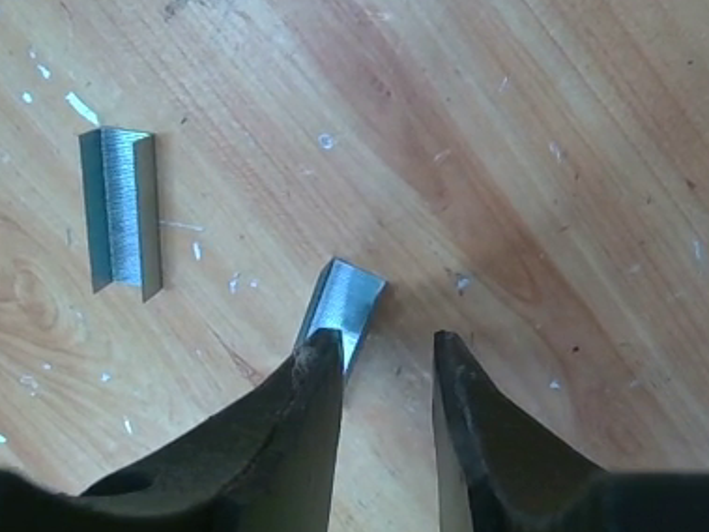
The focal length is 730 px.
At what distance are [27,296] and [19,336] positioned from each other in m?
0.01

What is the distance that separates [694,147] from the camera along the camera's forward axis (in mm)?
126

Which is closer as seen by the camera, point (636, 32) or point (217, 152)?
point (636, 32)

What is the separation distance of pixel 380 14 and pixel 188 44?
4.0 cm

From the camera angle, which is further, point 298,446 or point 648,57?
point 648,57

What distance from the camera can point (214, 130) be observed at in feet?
0.50

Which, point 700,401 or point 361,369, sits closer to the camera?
point 700,401

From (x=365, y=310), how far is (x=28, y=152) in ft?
0.27

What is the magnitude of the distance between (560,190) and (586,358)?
0.119ft

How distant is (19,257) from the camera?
17.9cm

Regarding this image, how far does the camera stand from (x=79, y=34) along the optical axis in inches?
6.02

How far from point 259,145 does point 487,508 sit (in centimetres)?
10.4

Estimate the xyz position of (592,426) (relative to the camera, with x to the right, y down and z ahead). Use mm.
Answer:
(51, 34, 152)

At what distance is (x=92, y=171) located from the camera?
159 mm

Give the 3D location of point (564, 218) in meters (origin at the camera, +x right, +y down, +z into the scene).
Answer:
(0.040, -0.009, 0.137)

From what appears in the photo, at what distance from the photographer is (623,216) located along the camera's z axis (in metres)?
0.13

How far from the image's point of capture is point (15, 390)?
0.20 metres

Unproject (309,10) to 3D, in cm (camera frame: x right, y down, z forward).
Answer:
(-0.8, -4.8, 13.7)

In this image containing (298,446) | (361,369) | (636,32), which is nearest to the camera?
(298,446)

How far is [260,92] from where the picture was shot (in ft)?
0.48

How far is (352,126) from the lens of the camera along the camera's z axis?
0.469ft

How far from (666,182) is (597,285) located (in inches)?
0.95

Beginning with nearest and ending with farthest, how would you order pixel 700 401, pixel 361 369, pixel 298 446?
pixel 298 446 < pixel 700 401 < pixel 361 369
